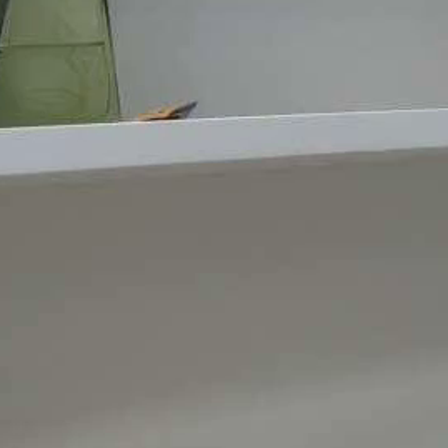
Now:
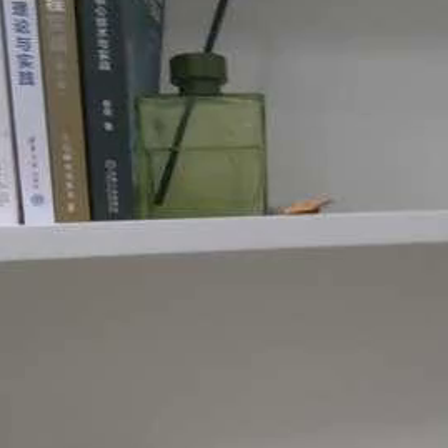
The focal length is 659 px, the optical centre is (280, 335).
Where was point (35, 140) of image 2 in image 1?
out of view
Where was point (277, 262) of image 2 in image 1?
[150, 198]
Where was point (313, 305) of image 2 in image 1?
[198, 248]
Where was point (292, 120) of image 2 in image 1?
[156, 23]
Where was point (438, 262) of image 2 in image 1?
[340, 191]
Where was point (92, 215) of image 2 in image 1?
out of view
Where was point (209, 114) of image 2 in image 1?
out of view
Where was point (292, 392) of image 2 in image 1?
[180, 350]
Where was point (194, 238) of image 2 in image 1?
out of view
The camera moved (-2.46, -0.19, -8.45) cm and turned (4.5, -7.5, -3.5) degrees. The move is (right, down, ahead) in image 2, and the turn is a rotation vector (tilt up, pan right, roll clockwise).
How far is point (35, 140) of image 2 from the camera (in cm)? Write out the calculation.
Match in image 1: out of view, so can't triangulate
Estimated depth ≈ 37.7 cm
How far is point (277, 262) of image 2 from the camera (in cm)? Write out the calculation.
Match in image 1: (150, 198)
Lens distortion: small
With the camera's turn undone = (150, 198) rotated by (-4.5, 7.5, 3.5) degrees = (246, 248)
Shift in x = 246 − 277 = -31 px
Pixels from centre = 246 − 280 = -34 px
Depth = (focal length × move right − pixels from centre × move ahead) ÷ shift = (659 × (-2.46) − (-34) × (-8.45)) ÷ (-31) = (-1621.14 − 287.3) ÷ (-31) = -1908.44 ÷ (-31) = 61.6 cm
